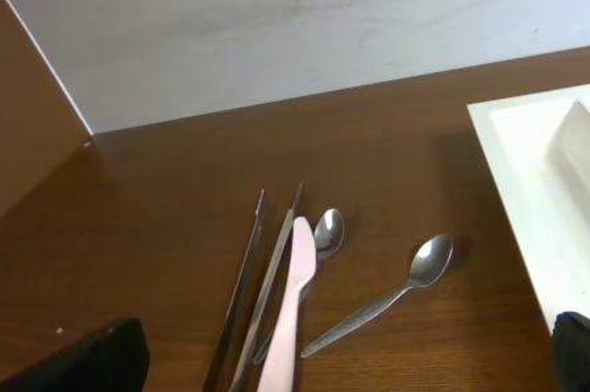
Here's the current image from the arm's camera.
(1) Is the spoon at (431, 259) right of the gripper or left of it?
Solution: right
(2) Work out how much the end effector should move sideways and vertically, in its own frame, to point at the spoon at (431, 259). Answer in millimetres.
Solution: Move 58 mm right and 111 mm down.
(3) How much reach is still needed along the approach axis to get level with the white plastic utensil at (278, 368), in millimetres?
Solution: Roughly 127 mm.
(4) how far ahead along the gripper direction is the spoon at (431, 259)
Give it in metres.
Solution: I'd say 0.184 m.
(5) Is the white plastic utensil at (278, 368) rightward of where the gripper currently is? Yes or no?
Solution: no
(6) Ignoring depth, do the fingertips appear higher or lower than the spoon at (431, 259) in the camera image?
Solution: The fingertips are lower in the camera image.
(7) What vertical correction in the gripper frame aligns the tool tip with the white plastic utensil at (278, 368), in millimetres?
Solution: You'd move 158 mm down.
